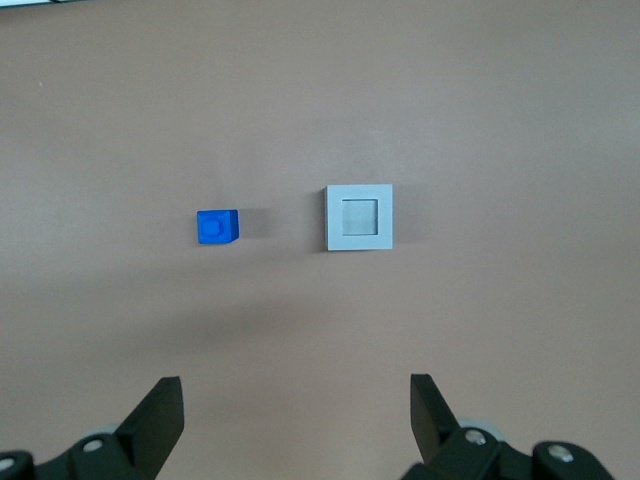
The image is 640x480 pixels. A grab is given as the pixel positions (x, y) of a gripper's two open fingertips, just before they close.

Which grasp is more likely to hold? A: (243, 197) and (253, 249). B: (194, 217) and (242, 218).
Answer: B

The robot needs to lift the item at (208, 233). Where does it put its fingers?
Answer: [[195, 226], [242, 226]]

